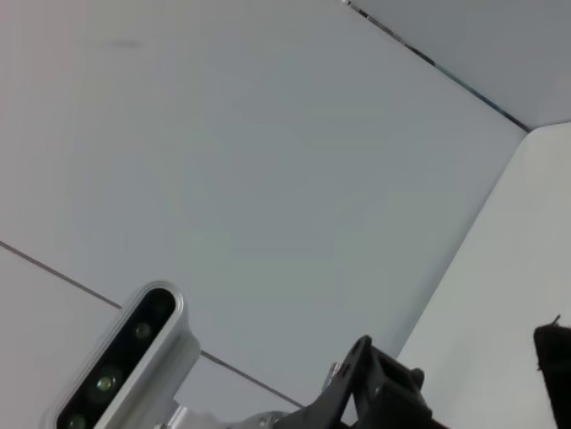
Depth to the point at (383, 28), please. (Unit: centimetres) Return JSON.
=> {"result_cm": 79.1}
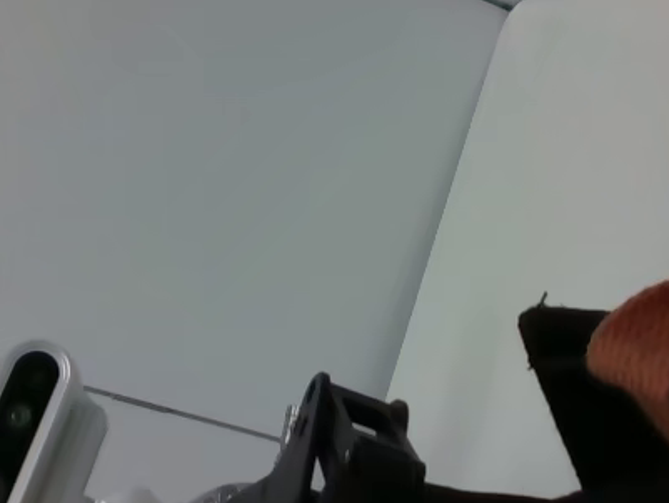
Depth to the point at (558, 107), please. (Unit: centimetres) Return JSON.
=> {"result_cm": 71.4}
